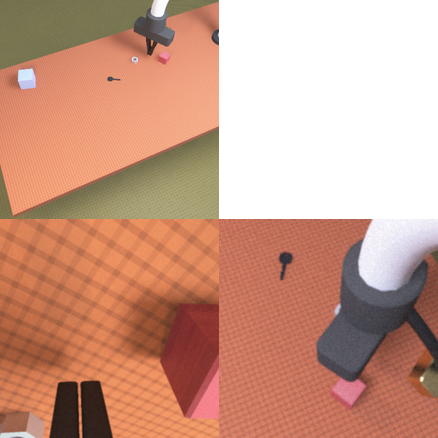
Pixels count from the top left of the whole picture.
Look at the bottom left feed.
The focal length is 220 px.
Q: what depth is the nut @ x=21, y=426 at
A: 12.6 centimeters or so.
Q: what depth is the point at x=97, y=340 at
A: 10.8 centimeters or so.
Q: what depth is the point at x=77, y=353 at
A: 11.1 centimeters or so.
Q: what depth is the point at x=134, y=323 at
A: 10.5 centimeters or so.
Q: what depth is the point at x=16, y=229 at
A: 7.4 centimeters or so.
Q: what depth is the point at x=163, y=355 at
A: 11.5 centimeters or so.
